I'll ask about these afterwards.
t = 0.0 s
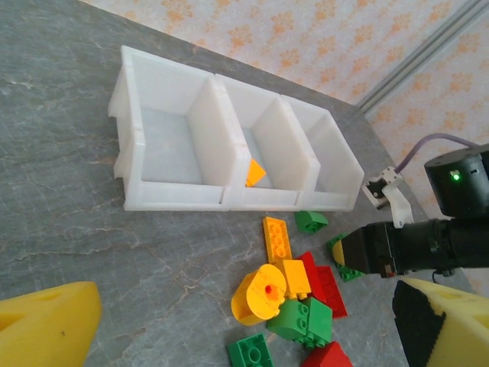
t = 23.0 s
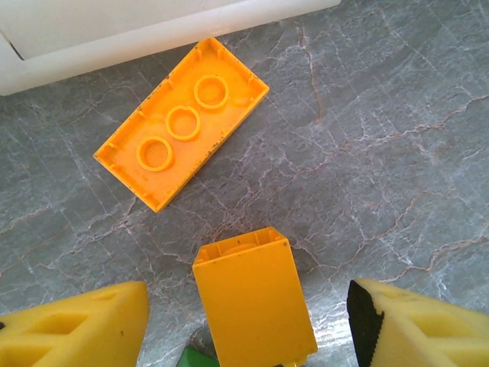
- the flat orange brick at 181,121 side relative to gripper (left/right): Left.
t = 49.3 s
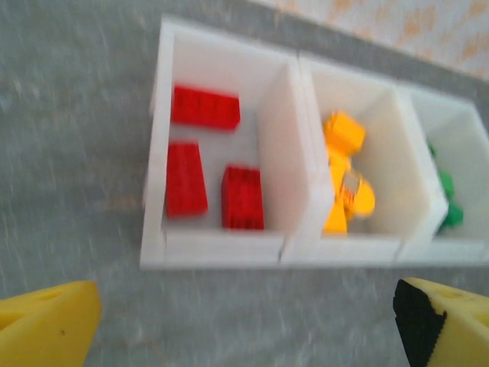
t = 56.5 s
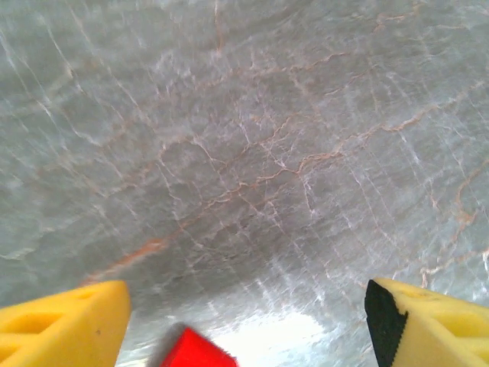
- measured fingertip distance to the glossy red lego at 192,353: 2.6 inches.
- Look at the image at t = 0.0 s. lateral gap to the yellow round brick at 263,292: Right 0.8 inches.
